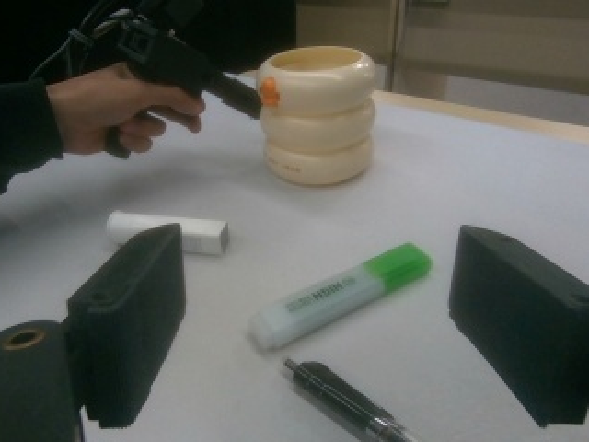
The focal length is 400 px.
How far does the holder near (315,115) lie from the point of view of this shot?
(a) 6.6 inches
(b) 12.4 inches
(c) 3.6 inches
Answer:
b
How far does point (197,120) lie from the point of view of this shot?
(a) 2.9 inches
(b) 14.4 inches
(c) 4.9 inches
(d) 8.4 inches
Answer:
b
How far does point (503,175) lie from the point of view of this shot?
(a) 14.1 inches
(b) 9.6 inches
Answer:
a
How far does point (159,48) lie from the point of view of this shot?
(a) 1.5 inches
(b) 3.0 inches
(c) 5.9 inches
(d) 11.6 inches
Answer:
d
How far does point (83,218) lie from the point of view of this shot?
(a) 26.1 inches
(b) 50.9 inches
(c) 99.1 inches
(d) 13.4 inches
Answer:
d
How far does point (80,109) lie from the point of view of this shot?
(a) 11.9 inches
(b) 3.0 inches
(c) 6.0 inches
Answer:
a
